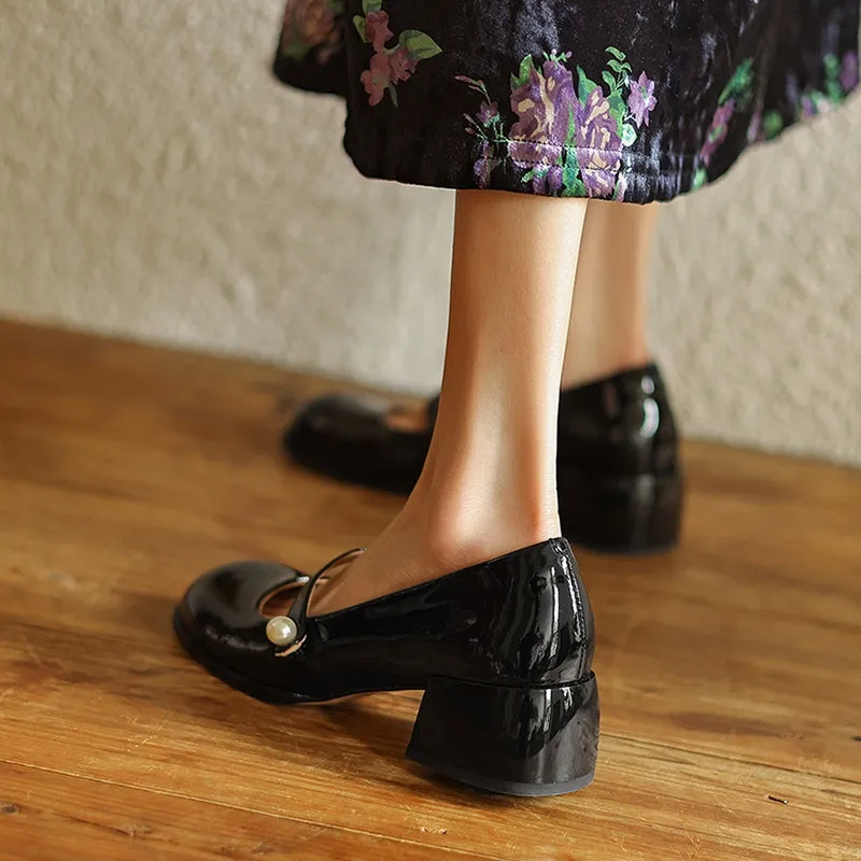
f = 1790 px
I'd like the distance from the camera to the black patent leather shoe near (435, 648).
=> ~88.3 cm
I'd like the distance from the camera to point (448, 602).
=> ~88.0 cm
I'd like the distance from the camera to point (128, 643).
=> ~98.5 cm
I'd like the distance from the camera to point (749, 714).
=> ~101.7 cm
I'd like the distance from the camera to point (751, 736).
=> ~98.9 cm
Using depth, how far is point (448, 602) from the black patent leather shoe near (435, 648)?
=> ~2.4 cm
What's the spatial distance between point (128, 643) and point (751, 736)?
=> ~34.7 cm
